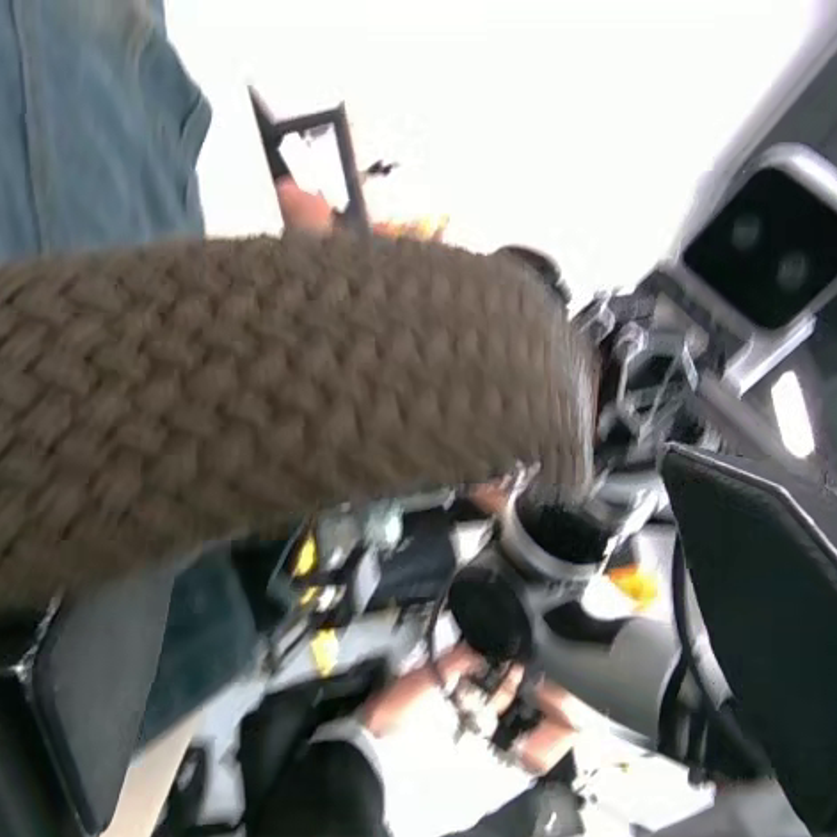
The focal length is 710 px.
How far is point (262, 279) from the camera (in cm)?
7.1
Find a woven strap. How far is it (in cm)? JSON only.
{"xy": [160, 390], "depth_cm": 6.6}
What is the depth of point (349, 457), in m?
0.067
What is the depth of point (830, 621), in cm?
6.7
